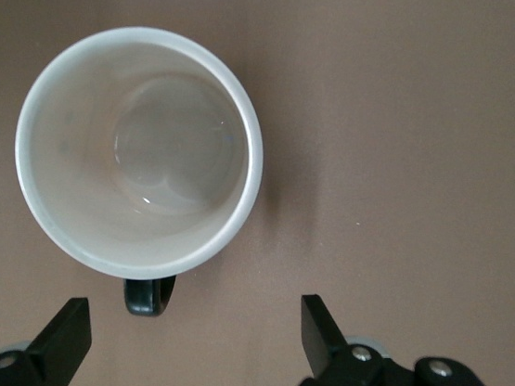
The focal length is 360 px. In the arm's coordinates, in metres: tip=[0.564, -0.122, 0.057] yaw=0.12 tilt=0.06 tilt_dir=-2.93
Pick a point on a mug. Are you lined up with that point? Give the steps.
Mug: at (140, 150)
Spot straight below the gripper: (208, 253)
Gap right in the image ≈ -0.040 m
Gap up in the image ≈ 0.065 m
Image right, in the arm's axes = (cos(yaw), sin(yaw)) = (cos(0.12), sin(0.12)) = (0.993, 0.120)
Image up, in the arm's axes = (-sin(yaw), cos(yaw)) = (-0.120, 0.993)
Move = gap right · image right + gap up · image up = -0.040 · (0.993, 0.120) + 0.065 · (-0.120, 0.993) = (-0.048, 0.060) m
New position = tip + move = (0.564, -0.122) + (-0.048, 0.060) = (0.516, -0.062) m
Length of the move = √((-0.048)² + 0.060²) = 0.077 m
Lined up (within 0.02 m)? 0.077 ≥ 0.02, so no
